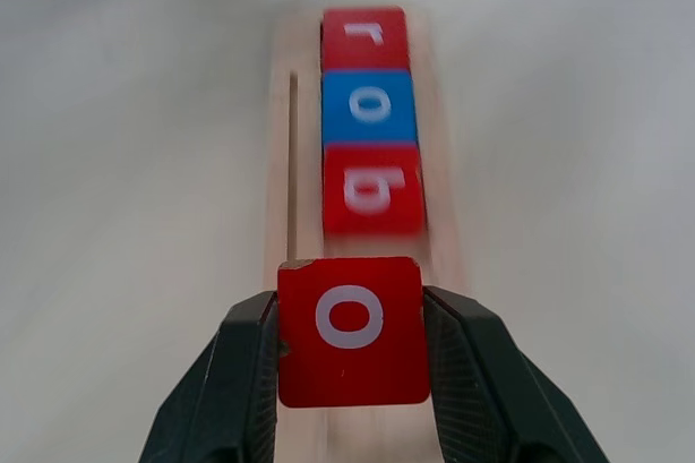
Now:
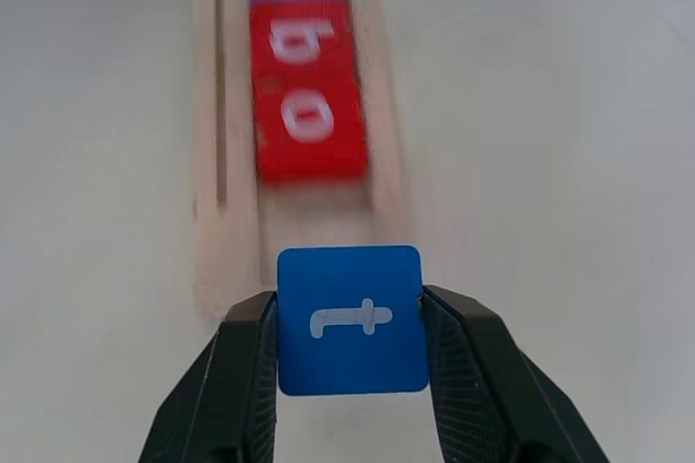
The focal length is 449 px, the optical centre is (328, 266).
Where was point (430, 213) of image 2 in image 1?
hidden
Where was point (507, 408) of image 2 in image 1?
on the gripper
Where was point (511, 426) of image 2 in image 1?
on the gripper
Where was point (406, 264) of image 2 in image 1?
moved
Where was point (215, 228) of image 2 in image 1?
hidden
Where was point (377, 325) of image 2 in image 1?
moved
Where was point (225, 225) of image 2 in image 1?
hidden
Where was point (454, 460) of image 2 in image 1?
on the gripper
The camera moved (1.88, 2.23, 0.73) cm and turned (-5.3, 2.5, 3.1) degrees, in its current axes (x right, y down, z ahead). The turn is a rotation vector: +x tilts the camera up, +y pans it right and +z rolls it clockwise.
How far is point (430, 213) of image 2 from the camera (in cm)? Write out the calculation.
Match in image 1: hidden, so can't triangulate
Depth by eye ~ 13.5 cm
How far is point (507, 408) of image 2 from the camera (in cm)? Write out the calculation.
Match in image 1: it moves with the camera, so can't triangulate
Depth by eye ~ 5.9 cm
